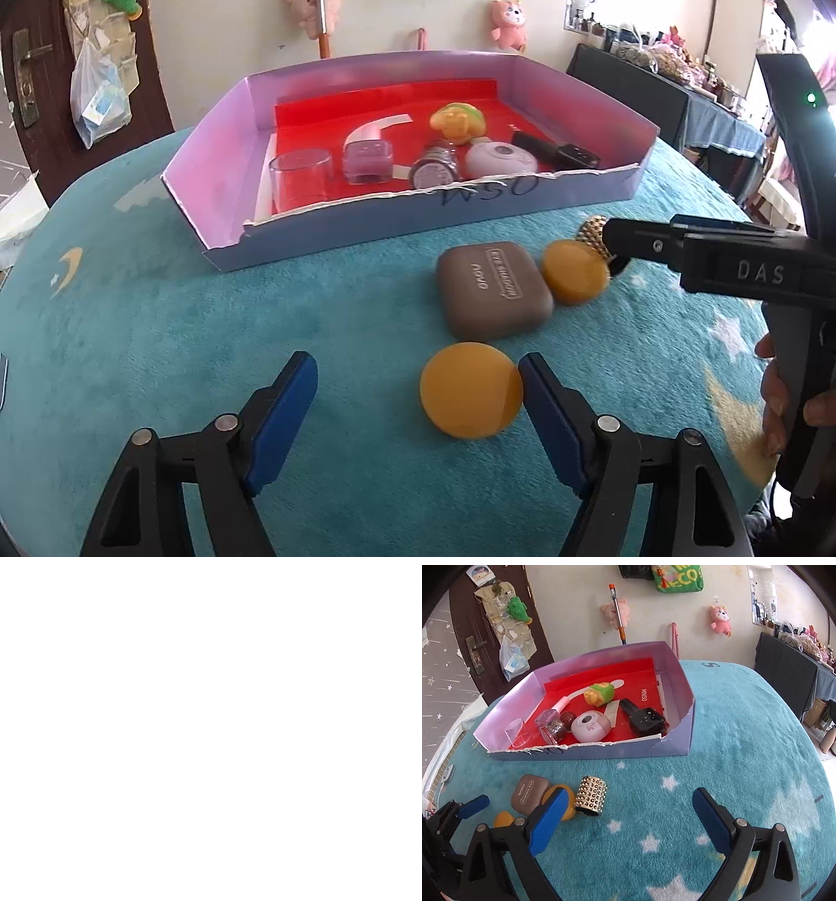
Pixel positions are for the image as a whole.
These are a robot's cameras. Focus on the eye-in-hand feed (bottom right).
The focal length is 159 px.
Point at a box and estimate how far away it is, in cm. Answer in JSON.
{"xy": [683, 743], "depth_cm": 14.0}
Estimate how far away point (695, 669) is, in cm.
28.7
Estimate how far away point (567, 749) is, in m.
0.144
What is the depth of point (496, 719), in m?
0.212
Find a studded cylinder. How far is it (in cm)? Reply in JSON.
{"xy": [591, 799], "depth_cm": 11.9}
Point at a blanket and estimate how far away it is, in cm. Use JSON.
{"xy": [745, 745], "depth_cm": 14.6}
